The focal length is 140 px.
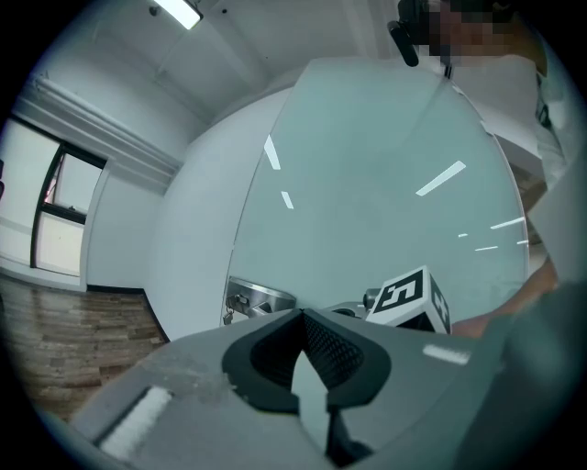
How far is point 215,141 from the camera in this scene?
1.12 m

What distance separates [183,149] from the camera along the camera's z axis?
1.68 metres

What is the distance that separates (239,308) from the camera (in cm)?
29.5
